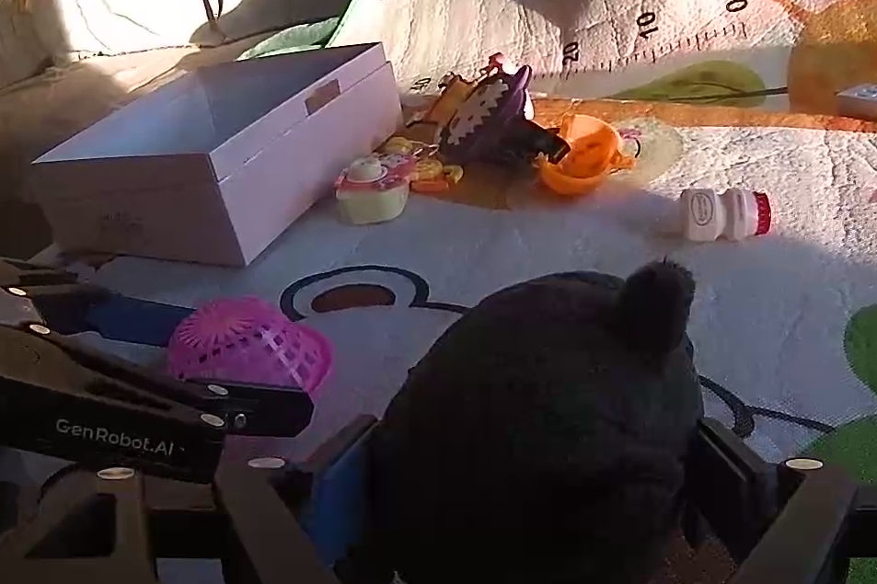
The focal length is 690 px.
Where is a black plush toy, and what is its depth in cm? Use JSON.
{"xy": [549, 438], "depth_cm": 9.9}
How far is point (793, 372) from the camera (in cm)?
24.9
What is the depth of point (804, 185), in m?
0.382
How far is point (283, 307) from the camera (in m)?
0.316
